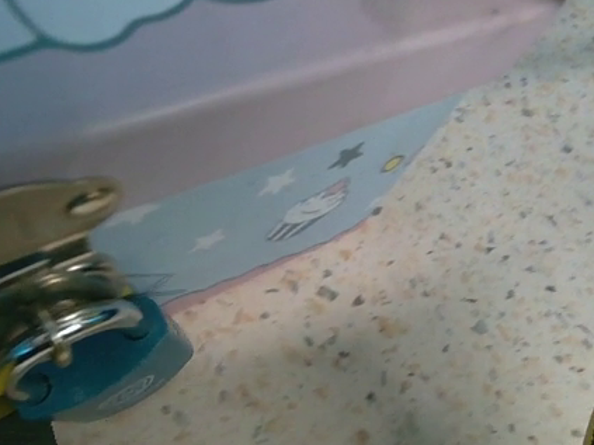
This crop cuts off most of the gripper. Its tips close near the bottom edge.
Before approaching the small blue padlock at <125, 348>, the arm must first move 27 mm to the left and 23 mm up.
